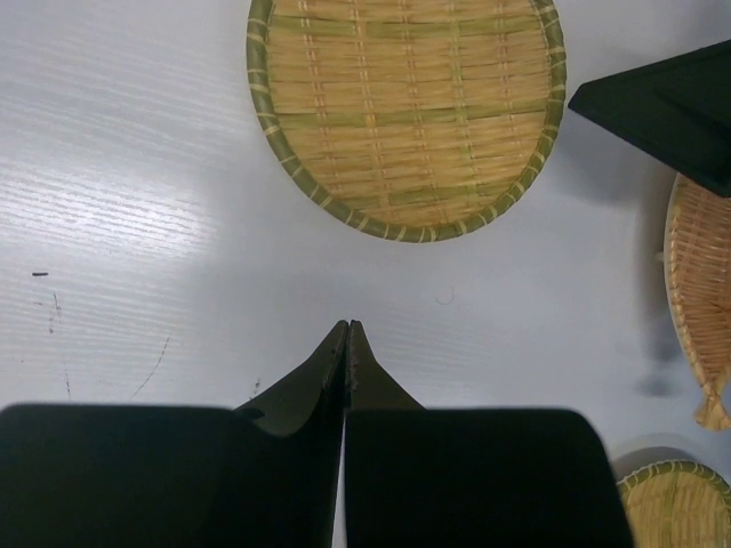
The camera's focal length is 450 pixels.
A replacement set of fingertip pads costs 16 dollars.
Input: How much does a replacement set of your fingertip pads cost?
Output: 16 dollars
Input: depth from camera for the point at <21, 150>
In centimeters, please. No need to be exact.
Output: About 20 centimetres.
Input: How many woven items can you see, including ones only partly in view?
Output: Three
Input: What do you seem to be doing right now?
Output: Possibly picking up or arranging woven trays
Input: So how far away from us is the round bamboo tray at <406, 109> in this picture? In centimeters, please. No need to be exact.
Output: About 24 centimetres.
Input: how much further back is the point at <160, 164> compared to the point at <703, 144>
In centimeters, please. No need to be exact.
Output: About 3 centimetres.
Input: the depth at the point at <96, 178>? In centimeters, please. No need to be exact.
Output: About 21 centimetres.
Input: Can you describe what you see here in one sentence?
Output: A dark gripper is over a scuffed white surface with some woven bamboo trays or baskets, a few of them cut off by the edges of the view.
